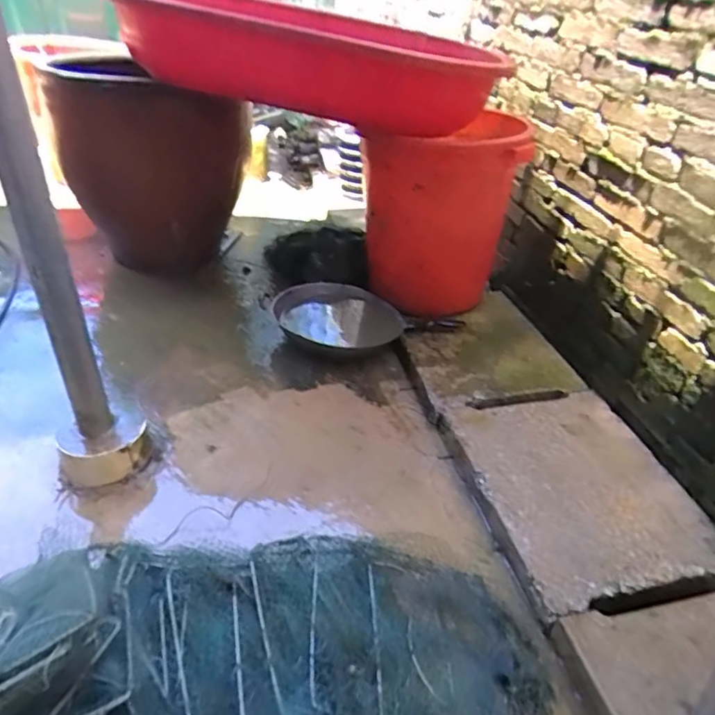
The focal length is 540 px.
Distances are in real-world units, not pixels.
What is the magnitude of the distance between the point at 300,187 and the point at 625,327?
1614mm

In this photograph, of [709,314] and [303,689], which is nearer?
[303,689]

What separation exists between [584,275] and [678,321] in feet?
0.993

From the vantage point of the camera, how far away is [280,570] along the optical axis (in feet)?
2.773

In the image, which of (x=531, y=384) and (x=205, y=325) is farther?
(x=205, y=325)

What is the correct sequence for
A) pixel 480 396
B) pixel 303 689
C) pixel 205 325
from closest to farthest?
pixel 303 689, pixel 480 396, pixel 205 325

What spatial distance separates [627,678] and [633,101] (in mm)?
1019

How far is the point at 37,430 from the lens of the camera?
42.40 inches

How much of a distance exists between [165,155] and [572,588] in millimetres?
1486

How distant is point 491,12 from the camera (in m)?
1.446

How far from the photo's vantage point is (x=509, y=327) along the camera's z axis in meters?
1.443

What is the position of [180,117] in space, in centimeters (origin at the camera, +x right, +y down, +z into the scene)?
(-49.3, -66.9, 152.0)

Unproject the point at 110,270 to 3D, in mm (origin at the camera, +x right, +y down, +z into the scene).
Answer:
(-729, -257, 1604)

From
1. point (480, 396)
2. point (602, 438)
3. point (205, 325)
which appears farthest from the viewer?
point (205, 325)

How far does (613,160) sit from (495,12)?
1.881ft

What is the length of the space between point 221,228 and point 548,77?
0.972m

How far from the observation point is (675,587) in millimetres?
884

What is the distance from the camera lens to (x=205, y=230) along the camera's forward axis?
165.6 cm

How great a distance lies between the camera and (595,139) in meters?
1.181

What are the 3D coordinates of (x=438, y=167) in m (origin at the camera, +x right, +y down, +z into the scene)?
(0.192, -0.451, 1.295)

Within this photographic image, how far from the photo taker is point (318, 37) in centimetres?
107.8

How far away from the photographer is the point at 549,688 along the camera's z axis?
0.758 m

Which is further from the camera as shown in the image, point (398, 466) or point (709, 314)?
point (398, 466)
